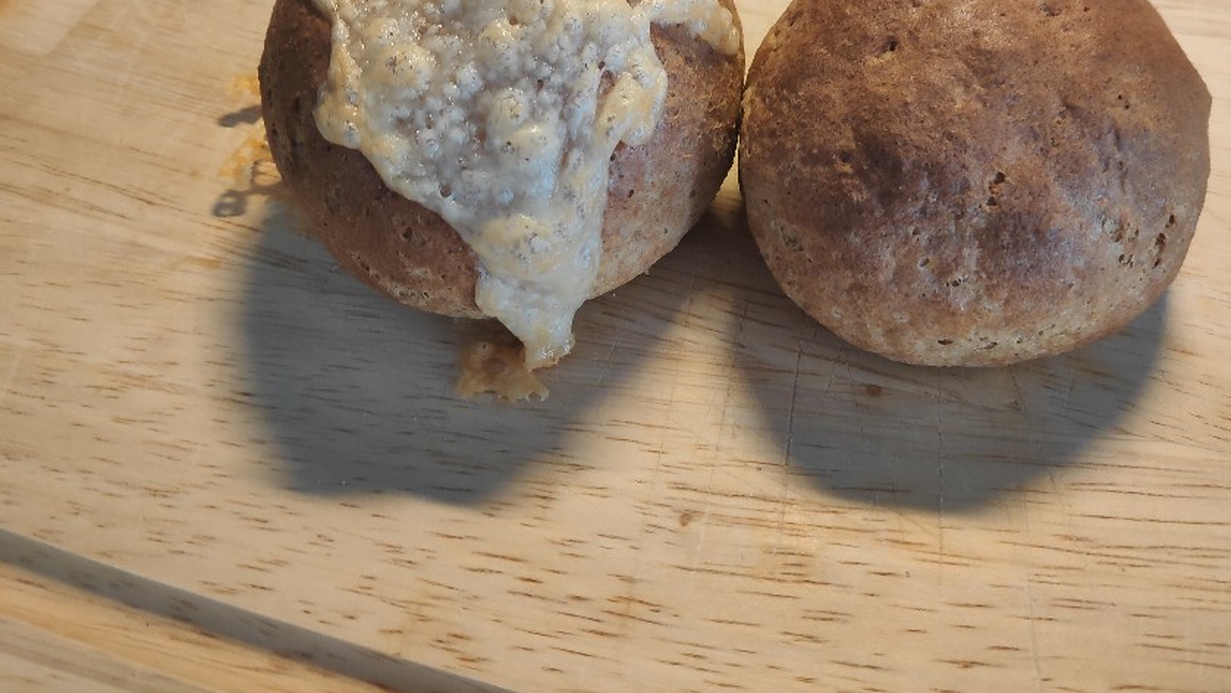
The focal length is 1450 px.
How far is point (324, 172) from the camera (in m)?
0.290
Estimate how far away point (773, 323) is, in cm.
32.1
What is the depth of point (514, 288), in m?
0.291
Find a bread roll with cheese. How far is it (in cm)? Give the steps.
Pixel: (502, 90)
Endpoints: (264, 112), (740, 72)
Apparent size = √((740 - 264)² + (112 - 72)²) = 478 px
Actual size ≈ 9.5 cm
Distance = focal length · actual size / apparent size = 1450 · 9.5 / 478 = 28.8 cm
